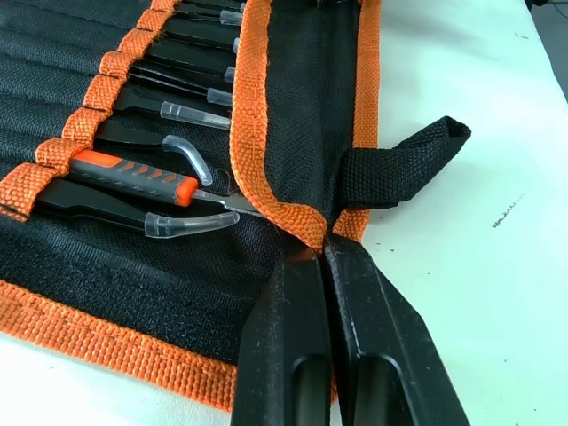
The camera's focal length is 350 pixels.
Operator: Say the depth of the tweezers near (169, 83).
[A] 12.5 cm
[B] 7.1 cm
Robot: A
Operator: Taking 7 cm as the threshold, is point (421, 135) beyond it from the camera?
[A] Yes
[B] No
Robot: A
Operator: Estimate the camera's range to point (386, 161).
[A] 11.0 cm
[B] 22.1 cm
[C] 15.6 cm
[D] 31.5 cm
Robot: A
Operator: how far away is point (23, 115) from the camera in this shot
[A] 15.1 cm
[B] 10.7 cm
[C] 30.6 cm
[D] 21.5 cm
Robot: B
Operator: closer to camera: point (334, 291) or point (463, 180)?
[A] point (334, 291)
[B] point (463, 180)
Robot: A
